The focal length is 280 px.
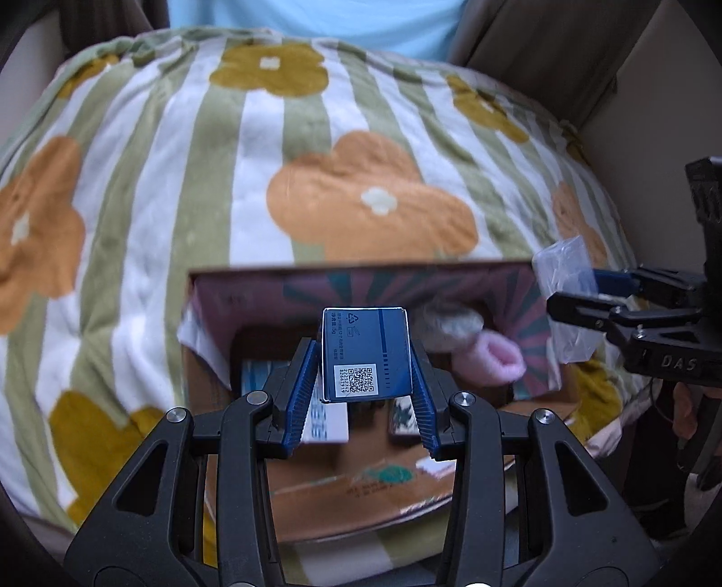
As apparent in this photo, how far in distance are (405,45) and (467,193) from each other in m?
0.857

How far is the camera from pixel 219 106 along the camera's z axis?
0.331m

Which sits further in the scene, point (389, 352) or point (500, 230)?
point (500, 230)

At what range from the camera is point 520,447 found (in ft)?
0.197

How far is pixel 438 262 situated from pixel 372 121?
33.4 cm

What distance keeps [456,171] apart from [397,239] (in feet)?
0.665

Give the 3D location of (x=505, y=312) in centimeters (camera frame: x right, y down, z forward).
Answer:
(17.0, 4.3, 29.8)

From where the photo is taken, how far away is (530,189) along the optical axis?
0.469 m

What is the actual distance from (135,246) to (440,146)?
0.515 meters

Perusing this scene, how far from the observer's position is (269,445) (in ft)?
0.204

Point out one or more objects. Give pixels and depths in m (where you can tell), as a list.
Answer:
- clear case (564,271)
- small blue box (367,354): 0.103 m
- open cardboard box (362,486): 0.162 m

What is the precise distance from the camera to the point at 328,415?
0.197 metres

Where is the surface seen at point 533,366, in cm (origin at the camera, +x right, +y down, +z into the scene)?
(18.7, 9.9, 25.1)

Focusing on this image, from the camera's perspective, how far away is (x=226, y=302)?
0.191 m

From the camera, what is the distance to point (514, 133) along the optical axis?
58.4cm

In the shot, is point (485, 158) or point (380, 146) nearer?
point (380, 146)

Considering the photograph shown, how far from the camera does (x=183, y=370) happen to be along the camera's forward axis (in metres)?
0.128

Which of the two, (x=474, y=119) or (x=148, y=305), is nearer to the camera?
(x=148, y=305)
